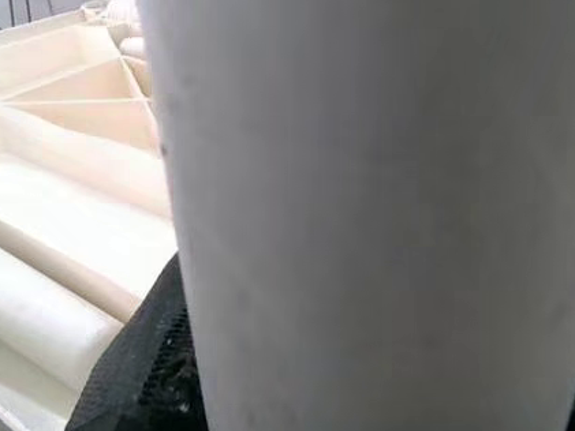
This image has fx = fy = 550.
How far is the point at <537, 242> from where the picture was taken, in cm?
I'd estimate 5.2 centimetres.
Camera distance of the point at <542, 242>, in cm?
About 5.2 centimetres from the camera.
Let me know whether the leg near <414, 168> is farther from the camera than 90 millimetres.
Nope
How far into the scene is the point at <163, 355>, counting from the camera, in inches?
I'd estimate 2.5 inches.
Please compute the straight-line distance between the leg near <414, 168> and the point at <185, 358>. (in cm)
approx 3.4 centimetres
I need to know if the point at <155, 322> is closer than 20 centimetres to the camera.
Yep
